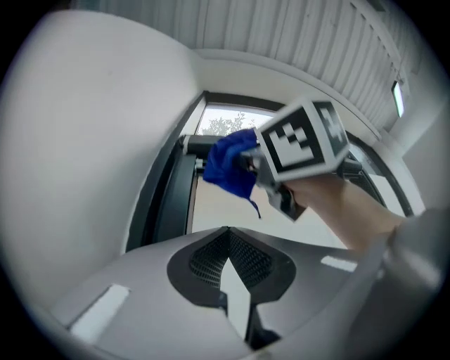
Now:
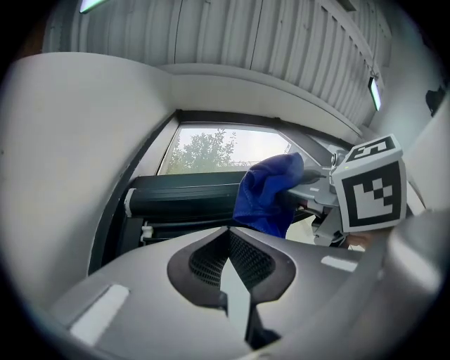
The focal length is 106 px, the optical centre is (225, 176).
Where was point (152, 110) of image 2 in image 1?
[190, 88]
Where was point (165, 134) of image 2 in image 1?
[197, 110]
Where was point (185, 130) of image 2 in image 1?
[211, 111]
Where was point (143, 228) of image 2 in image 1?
[196, 160]
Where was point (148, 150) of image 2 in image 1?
[189, 118]
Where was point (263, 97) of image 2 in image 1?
[285, 86]
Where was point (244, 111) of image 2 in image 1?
[266, 98]
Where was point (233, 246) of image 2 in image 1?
on the gripper
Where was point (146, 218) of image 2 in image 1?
[198, 155]
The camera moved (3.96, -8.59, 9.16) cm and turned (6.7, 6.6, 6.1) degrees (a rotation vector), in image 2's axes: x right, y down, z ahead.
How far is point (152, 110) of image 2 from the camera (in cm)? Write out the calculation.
Match in image 1: (190, 88)
Lens distortion: too large to triangulate
Depth ≈ 35.4 cm
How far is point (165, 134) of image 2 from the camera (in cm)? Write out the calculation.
Match in image 1: (197, 110)
Lens distortion: too large to triangulate
Depth ≈ 44.9 cm
